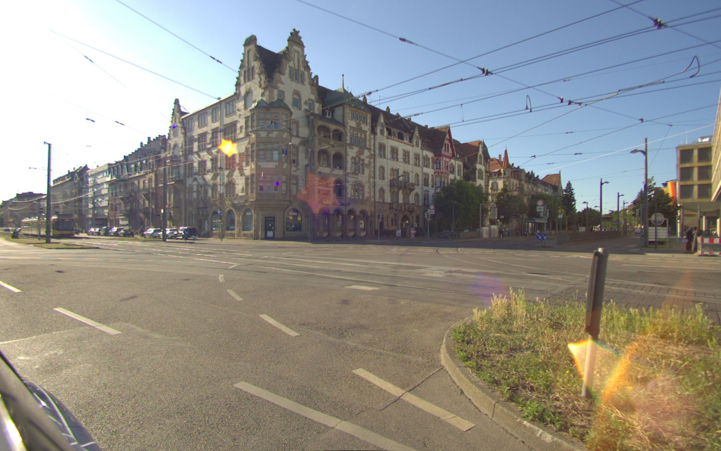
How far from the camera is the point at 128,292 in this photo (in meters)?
8.92

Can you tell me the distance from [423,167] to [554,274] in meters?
58.7

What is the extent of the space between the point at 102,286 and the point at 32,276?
445cm

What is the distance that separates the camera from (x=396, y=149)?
2481 inches

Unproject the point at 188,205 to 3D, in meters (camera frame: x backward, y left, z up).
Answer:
(-57.98, 25.80, 2.81)

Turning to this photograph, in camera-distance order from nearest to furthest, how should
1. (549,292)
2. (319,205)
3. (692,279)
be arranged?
(549,292), (692,279), (319,205)

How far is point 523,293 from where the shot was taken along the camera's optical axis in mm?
8784

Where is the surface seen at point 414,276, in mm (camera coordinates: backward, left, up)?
(-12073, -1915, -1616)

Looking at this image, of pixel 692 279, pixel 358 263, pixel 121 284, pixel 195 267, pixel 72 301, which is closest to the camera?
pixel 72 301

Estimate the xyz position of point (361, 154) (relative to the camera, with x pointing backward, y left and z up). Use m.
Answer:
(-52.83, -0.85, 9.55)

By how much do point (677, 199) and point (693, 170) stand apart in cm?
6041

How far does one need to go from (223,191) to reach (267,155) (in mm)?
10675

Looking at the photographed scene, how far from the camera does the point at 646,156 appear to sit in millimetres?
31657

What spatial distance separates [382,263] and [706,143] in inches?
3785

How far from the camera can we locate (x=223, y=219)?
166 ft

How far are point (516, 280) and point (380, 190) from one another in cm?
4887

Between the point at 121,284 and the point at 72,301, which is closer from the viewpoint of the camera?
the point at 72,301

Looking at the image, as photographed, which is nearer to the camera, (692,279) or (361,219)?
(692,279)

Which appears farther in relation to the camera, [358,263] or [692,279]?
[358,263]

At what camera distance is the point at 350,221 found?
54.6 meters

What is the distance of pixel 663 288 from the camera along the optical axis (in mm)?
9851

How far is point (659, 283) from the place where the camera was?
10.5 meters

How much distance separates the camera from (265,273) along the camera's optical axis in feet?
41.9
